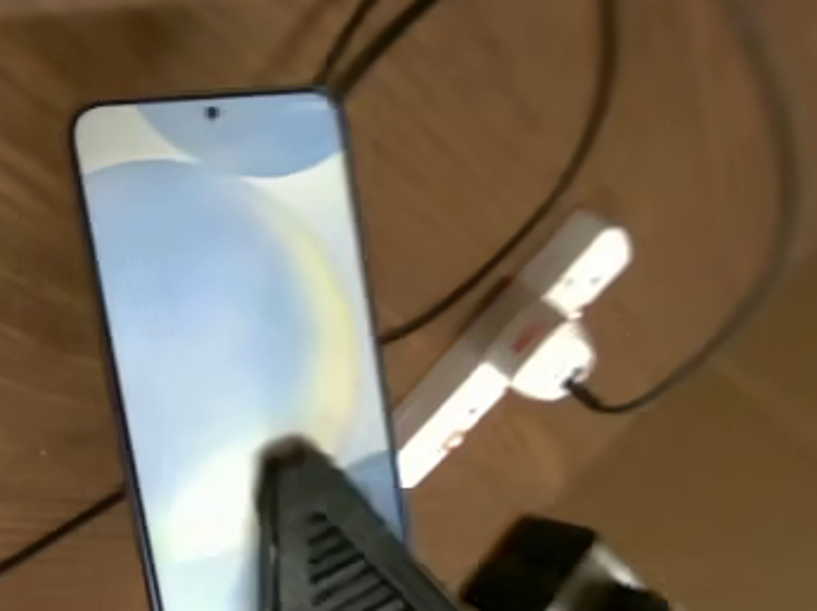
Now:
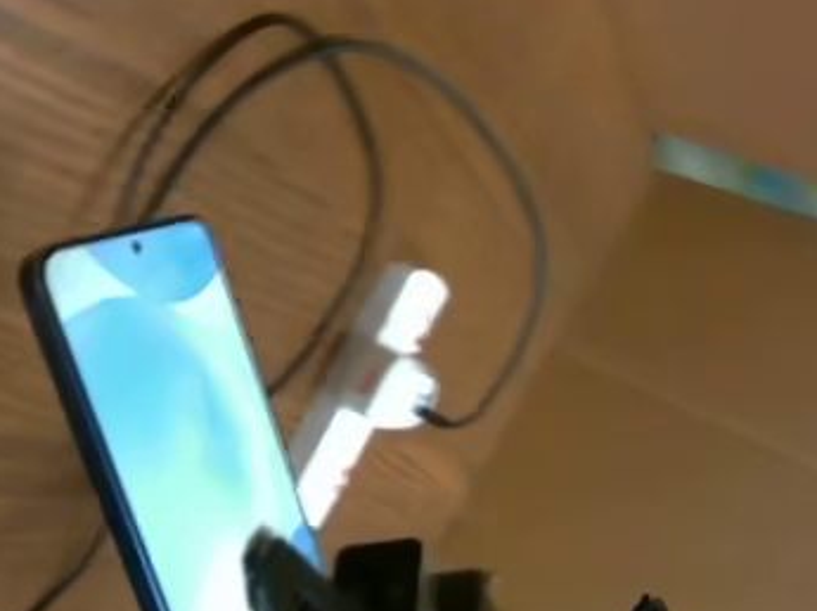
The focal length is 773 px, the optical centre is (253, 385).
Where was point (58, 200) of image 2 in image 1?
[263, 29]
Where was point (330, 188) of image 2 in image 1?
[549, 106]
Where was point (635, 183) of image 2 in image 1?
out of view
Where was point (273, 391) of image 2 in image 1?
[415, 326]
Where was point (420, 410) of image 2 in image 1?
[567, 384]
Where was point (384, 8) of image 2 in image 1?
out of view
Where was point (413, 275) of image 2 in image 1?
[604, 233]
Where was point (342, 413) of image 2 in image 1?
[483, 368]
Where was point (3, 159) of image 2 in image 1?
out of view
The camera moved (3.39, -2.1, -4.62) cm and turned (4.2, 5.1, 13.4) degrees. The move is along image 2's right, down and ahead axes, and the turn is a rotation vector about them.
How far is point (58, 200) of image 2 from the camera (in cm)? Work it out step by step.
In image 1: (263, 29)
Lens distortion: small
With the camera's turn undone = (263, 29) rotated by (-4.2, -5.1, -13.4) degrees = (121, 108)
Disparity in y = 108 - 200 = -92 px
Pixels from centre = 108 - 385 = -277 px
Depth = (focal length * move down - pixels from centre * move ahead) / disparity = (773 * (-2.1) - (-277) * (-4.62)) / (-92) = (-1623.3 - 1279.74) / (-92) = -2903.04 / (-92) = 31.6 cm
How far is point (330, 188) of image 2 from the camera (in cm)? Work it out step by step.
In image 1: (549, 106)
Lens distortion: small
With the camera's turn undone = (549, 106) rotated by (-4.2, -5.1, -13.4) degrees = (405, 125)
Disparity in x = 405 - 330 = 75 px
Pixels from centre = 405 - 253 = 152 px
Depth = (focal length * move right - pixels from centre * move ahead) / disparity = (773 * 3.39 - 152 * (-4.62)) / 75 = (2620.47 - (-702.24)) / 75 = 3322.71 / 75 = 44.3 cm
